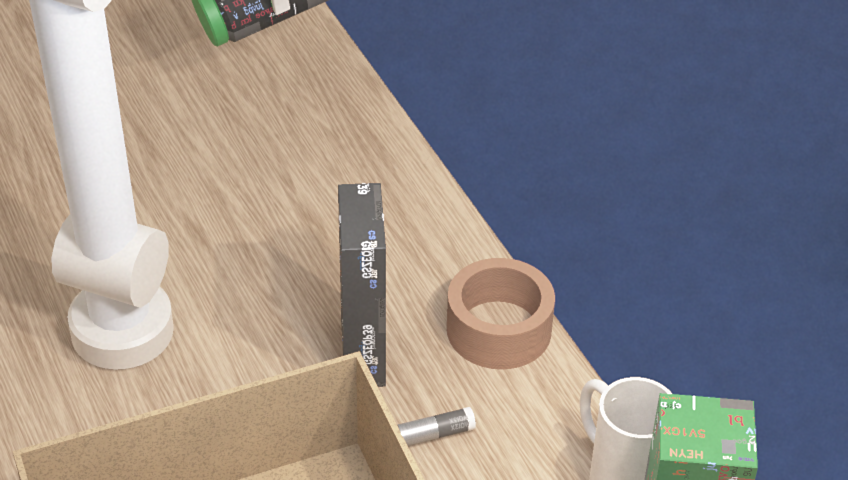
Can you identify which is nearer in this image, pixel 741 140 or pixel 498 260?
pixel 498 260

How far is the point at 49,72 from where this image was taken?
1366 mm

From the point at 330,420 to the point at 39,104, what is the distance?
0.595 meters

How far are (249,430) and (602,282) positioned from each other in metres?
1.323

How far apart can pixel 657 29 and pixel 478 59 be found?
35.4 centimetres

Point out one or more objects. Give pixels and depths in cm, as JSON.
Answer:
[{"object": "mug", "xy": [628, 415], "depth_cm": 147.3}]

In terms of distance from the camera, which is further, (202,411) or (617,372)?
(617,372)

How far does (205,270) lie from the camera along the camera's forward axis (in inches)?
66.36

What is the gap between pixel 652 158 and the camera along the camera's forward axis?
2.919 metres

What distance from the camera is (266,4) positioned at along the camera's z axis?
1700mm

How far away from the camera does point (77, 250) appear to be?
151.8 cm

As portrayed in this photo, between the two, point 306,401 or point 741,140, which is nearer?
point 306,401

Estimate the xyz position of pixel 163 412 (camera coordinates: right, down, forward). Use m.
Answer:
(-0.216, 0.143, 1.398)

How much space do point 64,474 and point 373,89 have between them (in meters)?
0.658

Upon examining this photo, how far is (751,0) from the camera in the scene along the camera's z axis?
325.4 centimetres

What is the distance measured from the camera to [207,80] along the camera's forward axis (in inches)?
74.83

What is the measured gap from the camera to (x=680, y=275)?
2716 millimetres

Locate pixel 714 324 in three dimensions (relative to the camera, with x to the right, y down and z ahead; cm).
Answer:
(45.5, 13.2, 264.0)
